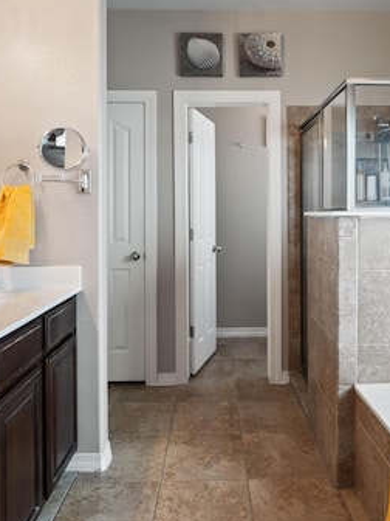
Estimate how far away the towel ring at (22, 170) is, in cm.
197.1
